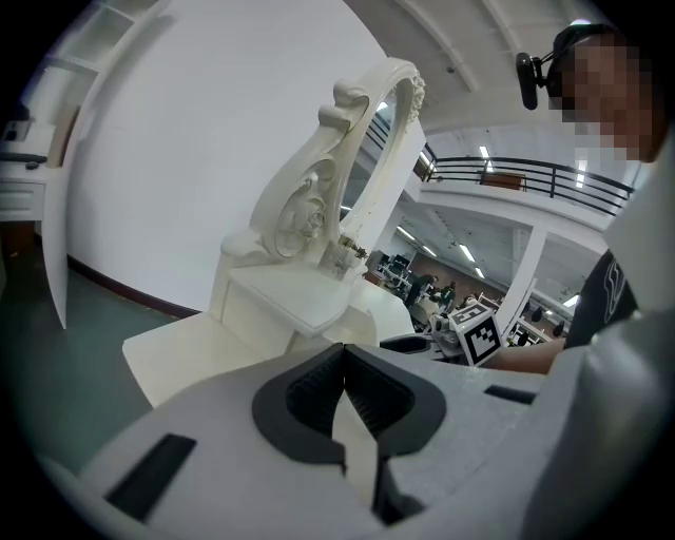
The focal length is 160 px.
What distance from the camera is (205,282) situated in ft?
2.714

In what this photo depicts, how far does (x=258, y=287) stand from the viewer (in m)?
0.169

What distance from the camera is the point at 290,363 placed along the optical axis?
2.89 inches

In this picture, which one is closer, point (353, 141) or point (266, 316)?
point (266, 316)

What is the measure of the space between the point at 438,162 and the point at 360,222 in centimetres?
393.2

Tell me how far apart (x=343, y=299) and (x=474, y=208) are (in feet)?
10.156

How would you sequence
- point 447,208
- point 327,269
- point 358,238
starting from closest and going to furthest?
point 327,269 → point 358,238 → point 447,208

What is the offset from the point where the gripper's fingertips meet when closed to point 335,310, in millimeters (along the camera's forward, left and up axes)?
(105, 12, -7)

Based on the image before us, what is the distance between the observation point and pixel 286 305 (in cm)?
16.7

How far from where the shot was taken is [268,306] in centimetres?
16.0

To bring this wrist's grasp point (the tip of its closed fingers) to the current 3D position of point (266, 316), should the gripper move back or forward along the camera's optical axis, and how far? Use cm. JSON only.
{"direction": "forward", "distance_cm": 5.9}

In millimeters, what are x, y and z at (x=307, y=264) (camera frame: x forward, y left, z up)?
(347, 70, 7)

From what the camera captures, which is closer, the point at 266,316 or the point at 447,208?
the point at 266,316

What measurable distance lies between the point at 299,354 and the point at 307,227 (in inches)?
8.26

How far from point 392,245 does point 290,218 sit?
4911mm

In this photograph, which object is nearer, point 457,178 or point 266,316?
point 266,316

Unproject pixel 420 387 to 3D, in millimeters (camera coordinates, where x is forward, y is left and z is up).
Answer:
(49, -32, -47)

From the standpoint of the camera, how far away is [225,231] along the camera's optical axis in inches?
31.28

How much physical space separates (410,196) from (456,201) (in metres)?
0.914

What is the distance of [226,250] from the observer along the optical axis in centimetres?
17.0

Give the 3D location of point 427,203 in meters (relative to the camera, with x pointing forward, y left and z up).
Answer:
(2.903, -1.822, 1.325)

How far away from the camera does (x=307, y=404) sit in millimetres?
62

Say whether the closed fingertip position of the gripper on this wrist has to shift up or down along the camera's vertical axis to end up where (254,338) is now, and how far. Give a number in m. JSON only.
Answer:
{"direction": "down", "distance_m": 0.036}

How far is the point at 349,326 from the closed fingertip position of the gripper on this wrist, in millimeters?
203

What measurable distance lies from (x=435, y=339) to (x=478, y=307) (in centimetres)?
8.8

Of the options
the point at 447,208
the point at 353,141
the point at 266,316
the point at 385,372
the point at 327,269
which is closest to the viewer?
the point at 385,372

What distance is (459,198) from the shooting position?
2358 millimetres
